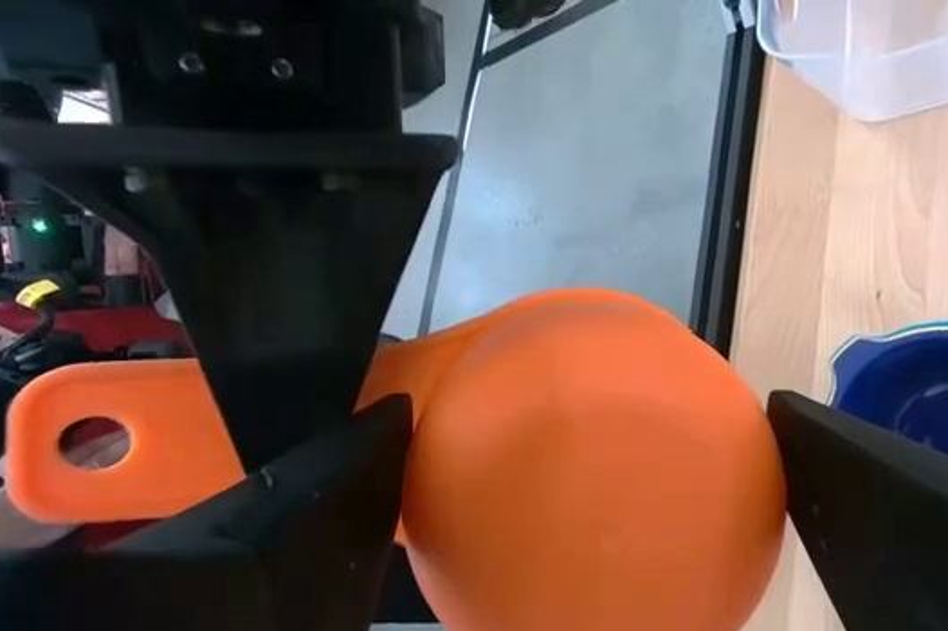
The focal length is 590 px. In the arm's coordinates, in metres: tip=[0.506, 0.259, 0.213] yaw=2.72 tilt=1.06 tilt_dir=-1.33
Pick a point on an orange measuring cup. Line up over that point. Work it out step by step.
Orange measuring cup: pixel (583, 471)
Going straight down, the gripper lands at: (599, 422)
Offset right in the picture ≈ 0.011 m (measured in the arm's xy plane; from this camera angle, the point appears left of the landing spot)
Offset up in the picture ≈ -0.012 m
Picture right, in the arm's axes = (cos(yaw), sin(yaw)) = (cos(2.72), sin(2.72)) = (-0.912, 0.409)
Picture up, in the arm's axes = (-sin(yaw), cos(yaw)) = (-0.409, -0.912)
Move = offset right · picture right + offset up · picture up = 0.011 · (-0.912, 0.409) + (-0.012) · (-0.409, -0.912) = (-0.005, 0.015) m
New position = tip + move = (0.506, 0.259) + (-0.005, 0.015) = (0.501, 0.274) m
Length of the move = √((-0.005)² + 0.015²) = 0.016 m
Lined up before moving (within 0.02 m)? 0.016 < 0.02, so yes
